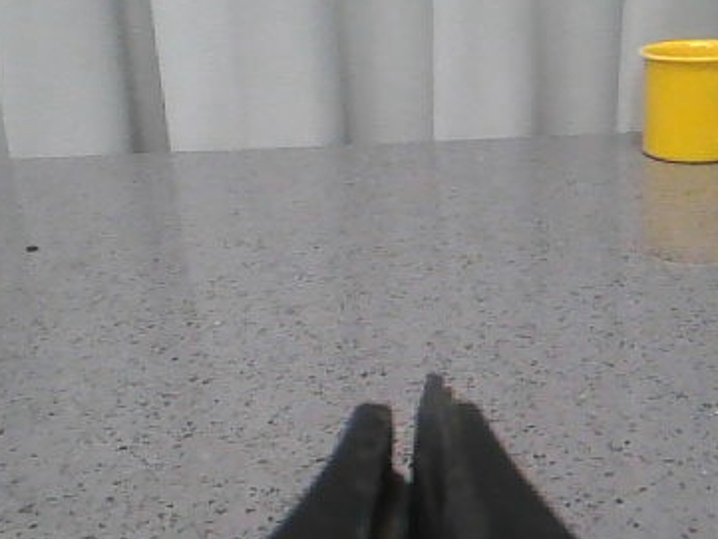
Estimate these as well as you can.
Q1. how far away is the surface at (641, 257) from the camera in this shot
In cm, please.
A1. Approximately 46.0 cm.

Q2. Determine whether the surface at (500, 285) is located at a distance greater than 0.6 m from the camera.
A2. No

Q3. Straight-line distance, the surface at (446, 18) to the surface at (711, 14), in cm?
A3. That's roughly 18.7 cm.

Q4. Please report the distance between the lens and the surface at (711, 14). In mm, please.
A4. Depth: 676 mm.

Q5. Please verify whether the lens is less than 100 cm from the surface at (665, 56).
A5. Yes

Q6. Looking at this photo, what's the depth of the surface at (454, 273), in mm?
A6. I'd say 459 mm.

